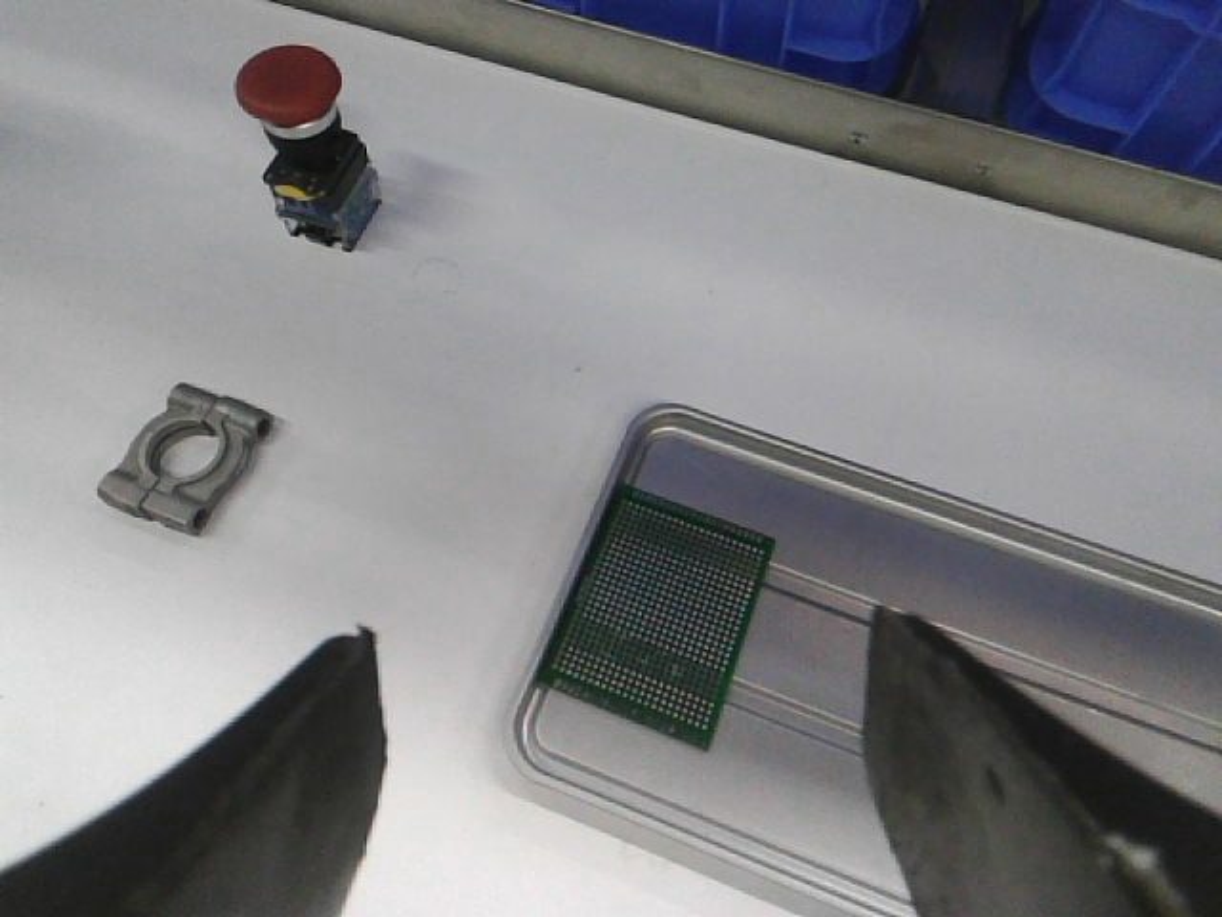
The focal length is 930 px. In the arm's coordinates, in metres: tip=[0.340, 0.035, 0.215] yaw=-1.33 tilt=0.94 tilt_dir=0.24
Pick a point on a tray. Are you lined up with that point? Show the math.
Tray: at (1110, 635)
Going straight down, the gripper lands at: (621, 901)
Error right in the image: about 0.166 m
Error up in the image: about 0.077 m
Image right, in the arm's axes = (cos(yaw), sin(yaw)) = (cos(-1.33), sin(-1.33)) = (0.238, -0.971)
Image up, in the arm's axes = (-sin(yaw), cos(yaw)) = (0.971, 0.238)
Move = error right * image right + error up * image up = 0.166 * (0.238, -0.971) + 0.077 * (0.971, 0.238) = (0.114, -0.143) m
Target = tip + move = (0.340, 0.035) + (0.114, -0.143) = (0.454, -0.108) m
Distance to move = sqrt(0.114^2 + (-0.143)^2) = 0.183 m
Lined up (within 0.02 m)? 0.183 >= 0.02, so no
